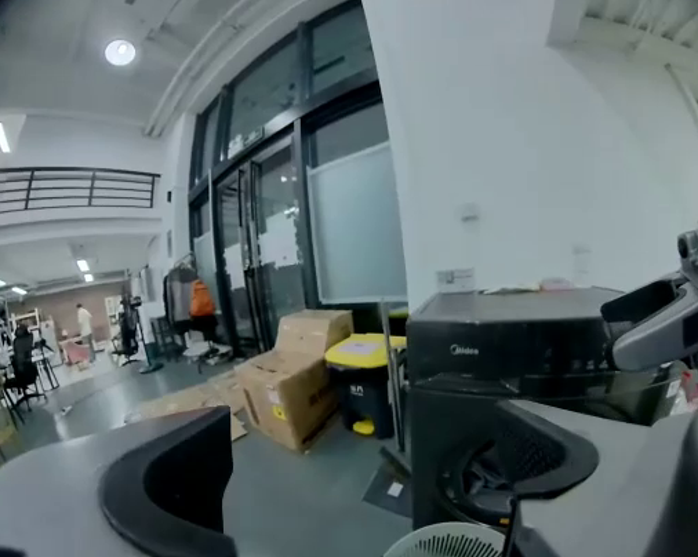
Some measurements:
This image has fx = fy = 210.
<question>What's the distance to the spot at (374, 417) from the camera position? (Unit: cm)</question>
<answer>98.4 cm</answer>
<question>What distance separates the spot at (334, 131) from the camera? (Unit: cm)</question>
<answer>178.0 cm</answer>
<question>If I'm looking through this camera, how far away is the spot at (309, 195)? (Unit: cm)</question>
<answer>184.7 cm</answer>
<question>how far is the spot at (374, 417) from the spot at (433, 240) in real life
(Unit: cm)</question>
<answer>102.0 cm</answer>
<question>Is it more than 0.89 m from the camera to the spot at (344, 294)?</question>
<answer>yep</answer>
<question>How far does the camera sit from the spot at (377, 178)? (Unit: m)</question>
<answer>1.547 m</answer>
